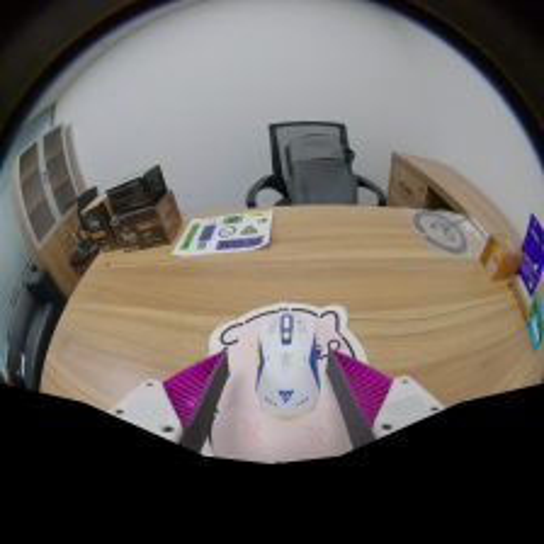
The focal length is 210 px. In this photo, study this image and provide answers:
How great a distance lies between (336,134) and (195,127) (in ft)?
3.25

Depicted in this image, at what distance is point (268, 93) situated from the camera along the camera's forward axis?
1020 millimetres

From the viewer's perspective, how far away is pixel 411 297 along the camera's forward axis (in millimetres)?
265

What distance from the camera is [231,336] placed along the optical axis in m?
0.26

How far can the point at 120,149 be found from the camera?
125.3 centimetres

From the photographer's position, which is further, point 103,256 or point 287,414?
point 103,256

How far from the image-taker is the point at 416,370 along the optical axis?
0.619 feet

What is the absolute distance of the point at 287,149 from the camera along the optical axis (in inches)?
35.64

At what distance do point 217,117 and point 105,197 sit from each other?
3.859ft

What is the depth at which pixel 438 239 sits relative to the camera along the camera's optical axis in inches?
13.76

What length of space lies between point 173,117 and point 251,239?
1475mm

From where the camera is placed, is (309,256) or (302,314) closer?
(302,314)

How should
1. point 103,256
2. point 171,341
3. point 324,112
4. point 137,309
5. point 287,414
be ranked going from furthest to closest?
1. point 324,112
2. point 103,256
3. point 137,309
4. point 171,341
5. point 287,414

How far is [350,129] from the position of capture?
1.14 metres

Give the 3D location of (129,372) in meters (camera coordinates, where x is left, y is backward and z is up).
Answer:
(0.202, -0.223, -0.144)

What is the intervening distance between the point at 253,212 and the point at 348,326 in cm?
34.3

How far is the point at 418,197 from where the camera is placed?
0.77 m

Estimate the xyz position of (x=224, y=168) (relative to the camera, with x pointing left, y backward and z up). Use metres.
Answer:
(0.357, -1.431, 0.768)

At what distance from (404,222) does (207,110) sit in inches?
57.06

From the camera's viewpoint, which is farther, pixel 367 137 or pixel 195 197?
pixel 195 197

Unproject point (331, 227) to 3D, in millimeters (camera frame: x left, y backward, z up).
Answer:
(-119, -412, 90)

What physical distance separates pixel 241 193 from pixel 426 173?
129.3 centimetres

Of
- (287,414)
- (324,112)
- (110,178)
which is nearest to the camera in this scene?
(287,414)
